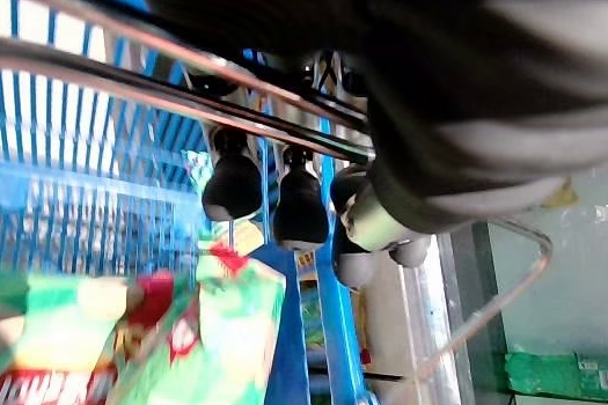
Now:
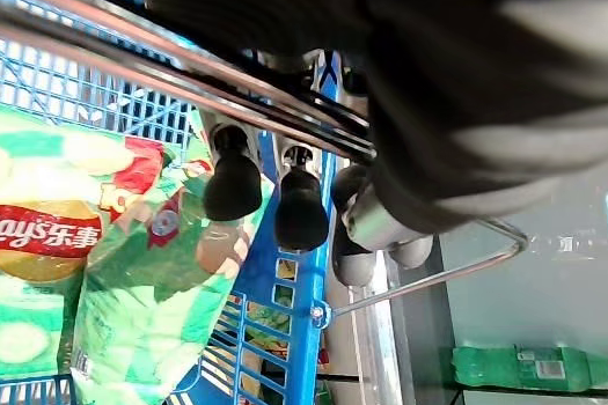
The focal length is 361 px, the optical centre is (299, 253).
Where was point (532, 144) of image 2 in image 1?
on the gripper
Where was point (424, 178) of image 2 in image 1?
on the gripper
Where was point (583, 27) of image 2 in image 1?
on the gripper
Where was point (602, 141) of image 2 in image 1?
on the gripper
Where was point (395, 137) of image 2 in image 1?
on the gripper
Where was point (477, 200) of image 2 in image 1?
on the gripper
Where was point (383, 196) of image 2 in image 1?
on the gripper
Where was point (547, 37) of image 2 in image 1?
on the gripper
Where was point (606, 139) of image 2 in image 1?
on the gripper
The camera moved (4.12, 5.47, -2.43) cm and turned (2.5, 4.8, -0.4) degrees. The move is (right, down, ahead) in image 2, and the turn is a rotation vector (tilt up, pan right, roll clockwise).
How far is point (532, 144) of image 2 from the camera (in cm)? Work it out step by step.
In image 1: it moves with the camera, so can't triangulate
Estimated depth ≈ 5.3 cm
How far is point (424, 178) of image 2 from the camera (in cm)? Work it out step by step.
In image 1: it moves with the camera, so can't triangulate
Estimated depth ≈ 6.7 cm
